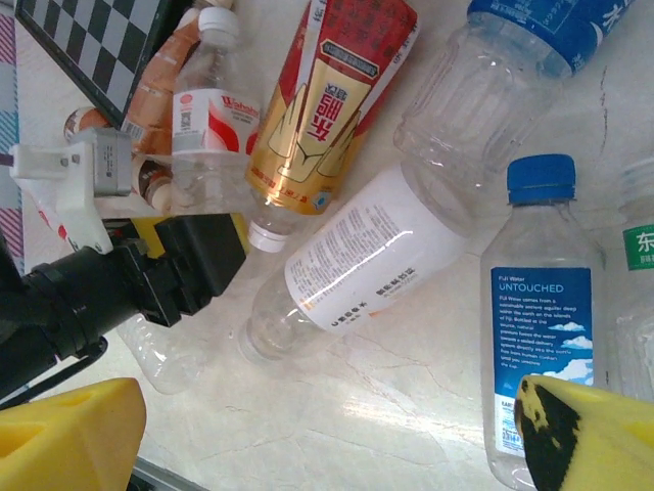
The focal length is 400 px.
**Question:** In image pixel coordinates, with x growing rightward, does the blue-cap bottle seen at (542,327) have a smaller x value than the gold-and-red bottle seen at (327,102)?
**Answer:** No

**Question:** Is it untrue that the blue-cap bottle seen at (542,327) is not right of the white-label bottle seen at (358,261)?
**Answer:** Yes

